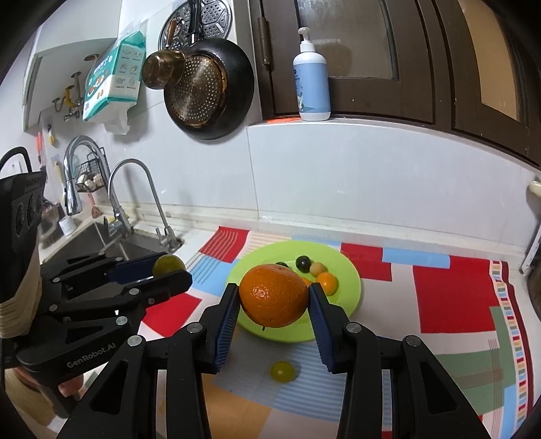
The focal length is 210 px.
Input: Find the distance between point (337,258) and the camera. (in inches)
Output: 14.3 in
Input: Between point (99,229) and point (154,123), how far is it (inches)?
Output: 23.3 in
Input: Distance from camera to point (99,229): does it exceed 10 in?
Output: yes
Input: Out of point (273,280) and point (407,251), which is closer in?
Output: point (273,280)
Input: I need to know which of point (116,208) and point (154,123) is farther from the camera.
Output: point (116,208)
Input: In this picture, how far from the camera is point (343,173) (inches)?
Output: 13.7 in
